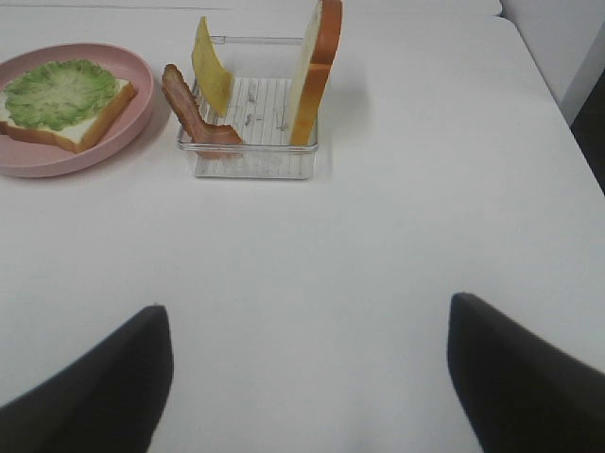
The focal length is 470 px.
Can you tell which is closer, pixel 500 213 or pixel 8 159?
pixel 500 213

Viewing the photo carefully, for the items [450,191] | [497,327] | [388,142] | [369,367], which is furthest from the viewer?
[388,142]

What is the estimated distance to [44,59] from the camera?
1.864 ft

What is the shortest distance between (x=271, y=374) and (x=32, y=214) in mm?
274

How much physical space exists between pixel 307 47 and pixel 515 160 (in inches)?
9.55

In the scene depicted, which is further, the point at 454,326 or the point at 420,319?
the point at 420,319

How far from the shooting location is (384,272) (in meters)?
0.404

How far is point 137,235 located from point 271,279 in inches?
5.21

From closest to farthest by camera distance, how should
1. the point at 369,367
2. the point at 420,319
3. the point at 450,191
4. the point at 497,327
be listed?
the point at 497,327
the point at 369,367
the point at 420,319
the point at 450,191

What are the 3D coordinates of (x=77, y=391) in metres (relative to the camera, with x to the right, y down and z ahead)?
(-0.037, 0.030, 0.079)

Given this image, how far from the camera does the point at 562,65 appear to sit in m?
0.547

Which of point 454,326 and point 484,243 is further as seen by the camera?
point 484,243

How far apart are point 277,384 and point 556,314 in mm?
227

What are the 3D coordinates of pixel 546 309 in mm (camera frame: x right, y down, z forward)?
(196, 80, 383)

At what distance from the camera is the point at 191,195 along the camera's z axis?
461mm

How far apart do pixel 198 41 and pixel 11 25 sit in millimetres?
336

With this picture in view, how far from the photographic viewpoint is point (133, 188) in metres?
0.467

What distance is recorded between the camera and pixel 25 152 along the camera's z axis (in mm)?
492

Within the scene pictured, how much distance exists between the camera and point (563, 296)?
1.281ft

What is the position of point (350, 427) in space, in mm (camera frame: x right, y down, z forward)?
(33, 149, 324)

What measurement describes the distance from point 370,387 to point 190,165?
0.866 ft

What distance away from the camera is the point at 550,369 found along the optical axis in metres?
0.082

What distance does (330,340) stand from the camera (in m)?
0.365
